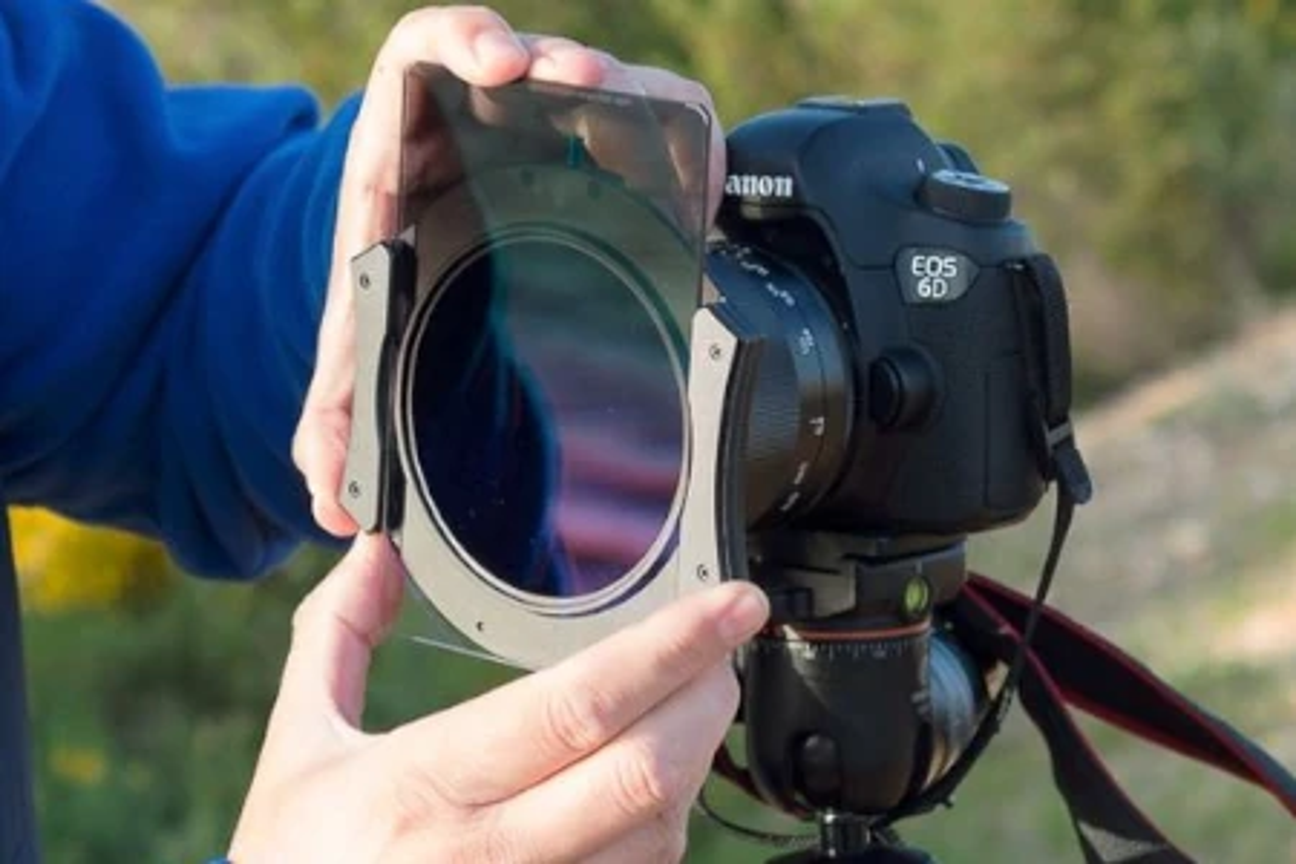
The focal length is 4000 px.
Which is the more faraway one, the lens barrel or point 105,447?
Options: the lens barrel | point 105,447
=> point 105,447
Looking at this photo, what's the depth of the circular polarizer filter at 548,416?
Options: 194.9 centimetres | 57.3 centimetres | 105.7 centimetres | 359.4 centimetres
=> 105.7 centimetres
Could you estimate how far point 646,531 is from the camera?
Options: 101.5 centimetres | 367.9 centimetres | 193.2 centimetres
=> 101.5 centimetres
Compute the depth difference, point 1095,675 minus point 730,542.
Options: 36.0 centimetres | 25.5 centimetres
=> 25.5 centimetres
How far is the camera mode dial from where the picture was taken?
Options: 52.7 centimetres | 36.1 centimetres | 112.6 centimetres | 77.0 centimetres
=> 112.6 centimetres
